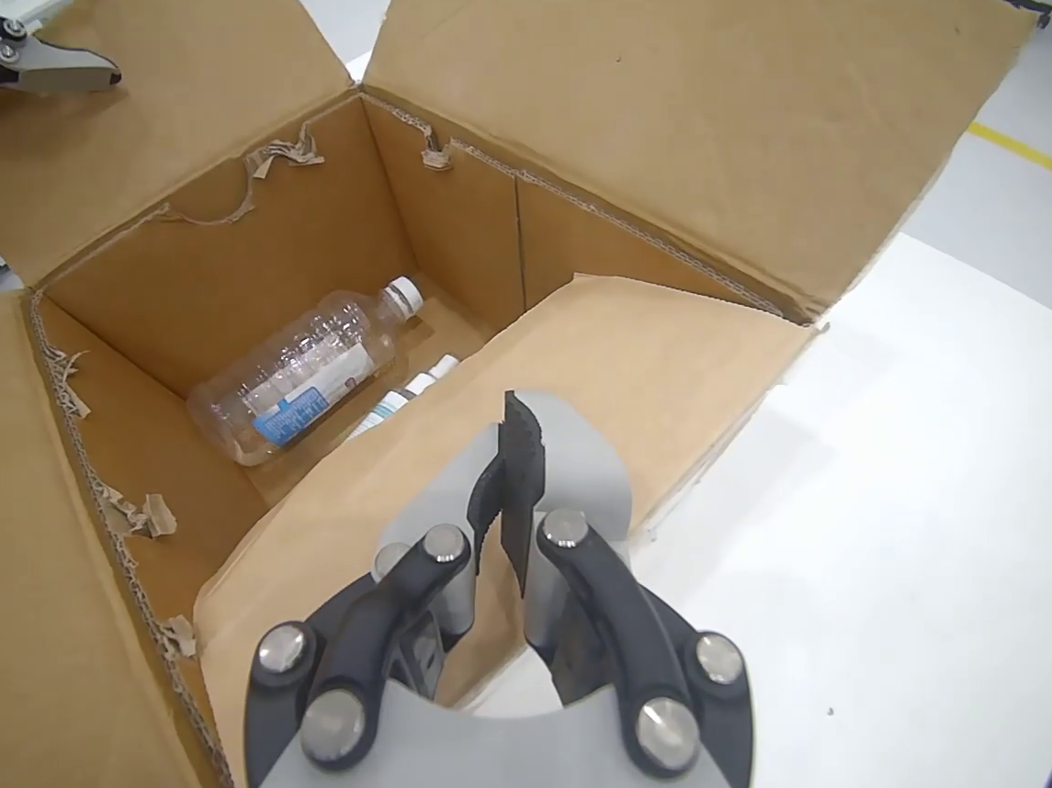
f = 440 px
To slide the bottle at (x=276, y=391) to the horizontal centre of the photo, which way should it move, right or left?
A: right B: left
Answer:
A
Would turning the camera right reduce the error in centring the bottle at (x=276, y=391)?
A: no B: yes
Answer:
A
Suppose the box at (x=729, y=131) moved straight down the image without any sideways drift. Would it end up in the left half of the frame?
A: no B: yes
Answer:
A
